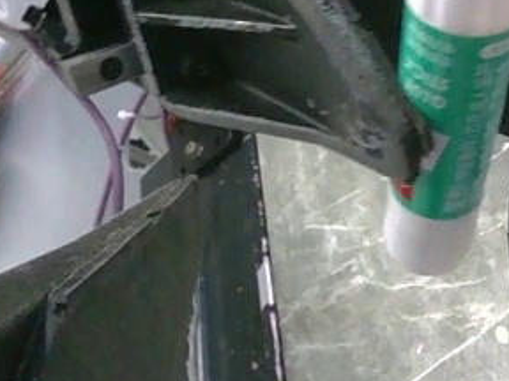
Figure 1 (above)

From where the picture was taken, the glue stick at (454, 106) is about 4.8in away.
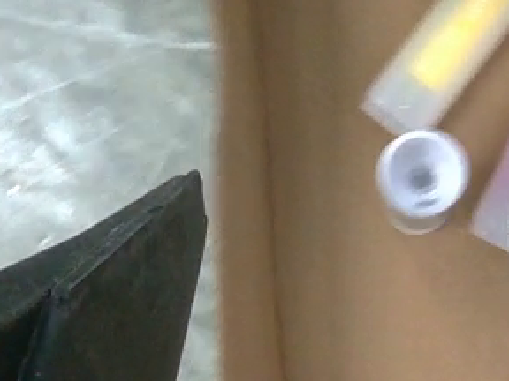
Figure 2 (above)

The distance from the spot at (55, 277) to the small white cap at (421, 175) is 5.6in.
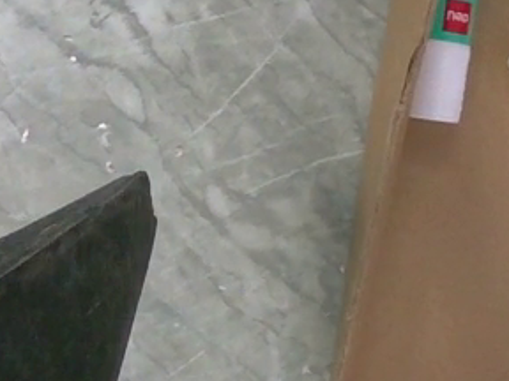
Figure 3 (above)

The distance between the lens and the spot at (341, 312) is 9.0in.
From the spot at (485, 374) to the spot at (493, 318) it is 0.7in.
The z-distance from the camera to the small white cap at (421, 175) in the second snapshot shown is 8.7in.
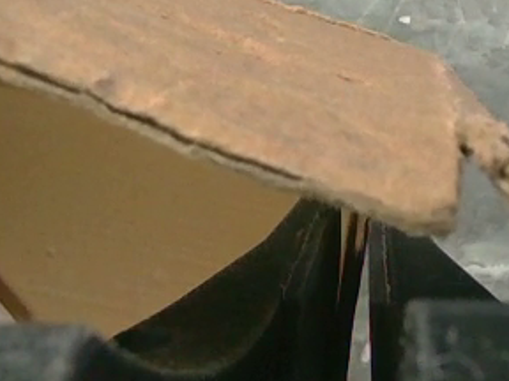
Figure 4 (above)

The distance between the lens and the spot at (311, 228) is 4.6in.
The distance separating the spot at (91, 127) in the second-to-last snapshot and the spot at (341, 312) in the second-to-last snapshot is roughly 3.5in.
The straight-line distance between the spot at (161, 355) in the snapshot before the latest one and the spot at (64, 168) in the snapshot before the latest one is 2.4in.
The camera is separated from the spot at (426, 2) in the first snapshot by 4.3in.
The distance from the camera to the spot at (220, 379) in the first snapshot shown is 18.7in.
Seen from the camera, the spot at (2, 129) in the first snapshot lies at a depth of 38.3in.
